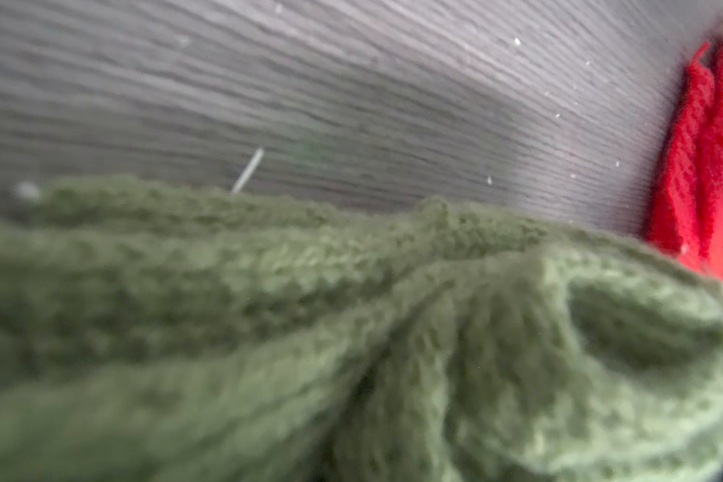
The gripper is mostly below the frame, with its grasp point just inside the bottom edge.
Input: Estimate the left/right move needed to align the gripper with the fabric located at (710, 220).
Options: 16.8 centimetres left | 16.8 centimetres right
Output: 16.8 centimetres right
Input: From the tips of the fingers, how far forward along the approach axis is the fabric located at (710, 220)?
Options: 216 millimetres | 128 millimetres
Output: 128 millimetres
